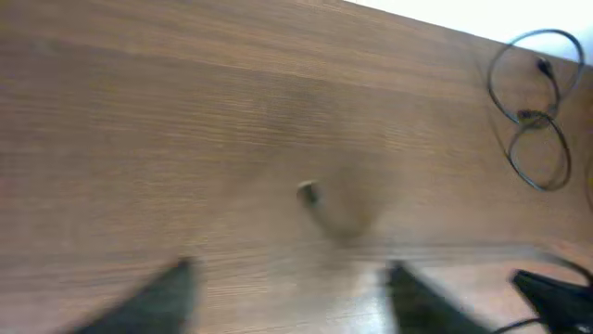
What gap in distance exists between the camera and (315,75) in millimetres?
449

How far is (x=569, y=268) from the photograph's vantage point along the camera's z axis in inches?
22.97

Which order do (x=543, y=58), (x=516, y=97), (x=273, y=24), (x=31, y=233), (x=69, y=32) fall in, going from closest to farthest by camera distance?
1. (x=31, y=233)
2. (x=69, y=32)
3. (x=273, y=24)
4. (x=516, y=97)
5. (x=543, y=58)

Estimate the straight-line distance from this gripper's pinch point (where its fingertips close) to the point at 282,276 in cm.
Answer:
30.8

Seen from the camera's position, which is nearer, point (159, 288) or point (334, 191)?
point (159, 288)

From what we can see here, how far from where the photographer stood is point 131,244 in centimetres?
33.1

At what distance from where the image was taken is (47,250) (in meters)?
0.30

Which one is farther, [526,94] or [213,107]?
[526,94]

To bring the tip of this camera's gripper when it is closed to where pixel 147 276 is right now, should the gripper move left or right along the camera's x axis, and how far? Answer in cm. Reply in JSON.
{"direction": "left", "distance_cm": 16.5}

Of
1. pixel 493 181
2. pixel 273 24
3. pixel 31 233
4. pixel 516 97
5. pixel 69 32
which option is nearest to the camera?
pixel 31 233

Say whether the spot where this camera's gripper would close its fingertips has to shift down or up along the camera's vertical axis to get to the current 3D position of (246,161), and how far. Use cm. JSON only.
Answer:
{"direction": "up", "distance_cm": 4.1}

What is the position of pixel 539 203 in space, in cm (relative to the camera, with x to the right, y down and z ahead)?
(47.6, 7.1, 58.4)

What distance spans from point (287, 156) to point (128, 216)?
0.672 ft

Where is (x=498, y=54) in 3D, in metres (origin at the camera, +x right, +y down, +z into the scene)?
(0.413, -0.233, 0.613)

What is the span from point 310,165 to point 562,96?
652 mm

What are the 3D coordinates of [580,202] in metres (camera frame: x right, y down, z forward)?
(0.599, 0.074, 0.630)

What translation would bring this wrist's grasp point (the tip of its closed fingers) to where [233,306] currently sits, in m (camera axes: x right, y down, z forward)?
(-0.075, 0.132, 0.262)

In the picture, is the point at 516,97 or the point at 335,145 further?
the point at 516,97

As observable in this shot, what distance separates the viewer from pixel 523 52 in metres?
0.65

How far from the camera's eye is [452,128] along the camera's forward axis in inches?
20.97

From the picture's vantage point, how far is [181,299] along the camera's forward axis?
83mm

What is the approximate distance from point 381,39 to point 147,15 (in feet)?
1.17

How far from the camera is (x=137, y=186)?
342 millimetres

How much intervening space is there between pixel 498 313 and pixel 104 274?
589 millimetres

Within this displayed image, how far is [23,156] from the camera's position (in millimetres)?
309

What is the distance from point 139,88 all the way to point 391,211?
0.38 metres

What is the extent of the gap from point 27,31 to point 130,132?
0.495 ft
